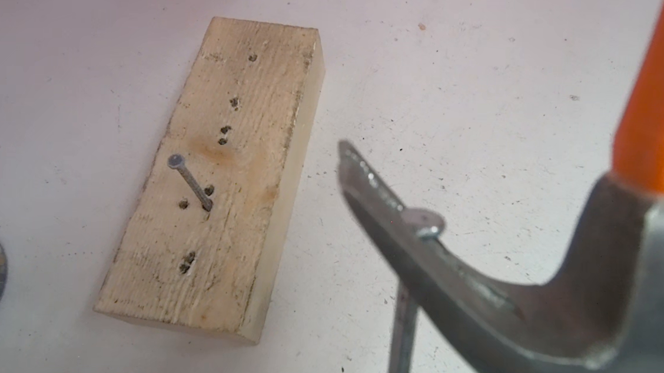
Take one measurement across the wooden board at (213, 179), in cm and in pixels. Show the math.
Actual size ≈ 19.9 cm
Edges: (175, 326), (255, 22)
Apparent size = √((255 − 175)² + (326 − 22)²) = 314 px
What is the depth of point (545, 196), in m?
0.274
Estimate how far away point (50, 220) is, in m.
0.264
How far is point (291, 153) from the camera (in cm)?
25.0
